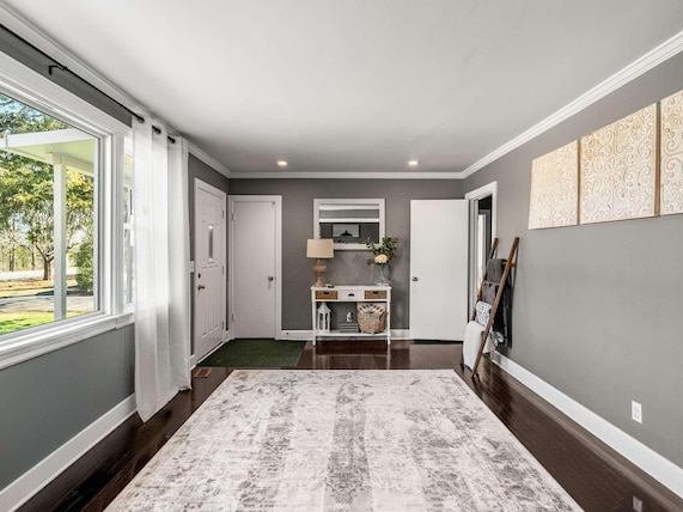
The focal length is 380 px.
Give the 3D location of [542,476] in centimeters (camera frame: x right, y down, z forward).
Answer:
(110, 121, 206)

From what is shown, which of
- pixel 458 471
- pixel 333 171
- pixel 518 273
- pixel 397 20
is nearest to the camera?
pixel 397 20

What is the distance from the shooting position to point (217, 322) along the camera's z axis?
4.85 metres

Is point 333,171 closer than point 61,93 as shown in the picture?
No

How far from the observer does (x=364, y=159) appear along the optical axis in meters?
4.51

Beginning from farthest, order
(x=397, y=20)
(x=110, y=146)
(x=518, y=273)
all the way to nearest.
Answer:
(x=518, y=273) > (x=110, y=146) > (x=397, y=20)

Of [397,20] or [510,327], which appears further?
[510,327]

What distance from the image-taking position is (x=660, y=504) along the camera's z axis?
1.86m

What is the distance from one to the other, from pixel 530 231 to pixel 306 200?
2929 millimetres

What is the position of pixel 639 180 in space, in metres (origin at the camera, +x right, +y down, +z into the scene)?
(1.74, -0.44, 2.18)

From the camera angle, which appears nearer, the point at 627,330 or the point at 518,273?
the point at 627,330

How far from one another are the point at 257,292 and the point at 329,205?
1.58 meters

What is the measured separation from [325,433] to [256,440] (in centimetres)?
46

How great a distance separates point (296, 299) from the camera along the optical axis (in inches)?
209

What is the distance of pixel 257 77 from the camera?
7.80ft

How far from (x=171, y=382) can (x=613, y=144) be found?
3.80 meters

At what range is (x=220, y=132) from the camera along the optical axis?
3.49 m

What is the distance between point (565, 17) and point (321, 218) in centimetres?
385

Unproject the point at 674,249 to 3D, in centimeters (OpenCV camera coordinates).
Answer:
(177, -4, 199)

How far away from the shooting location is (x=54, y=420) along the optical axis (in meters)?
2.14

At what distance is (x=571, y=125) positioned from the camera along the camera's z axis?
9.47ft

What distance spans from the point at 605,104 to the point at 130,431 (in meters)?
3.94

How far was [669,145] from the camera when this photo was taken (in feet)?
6.53
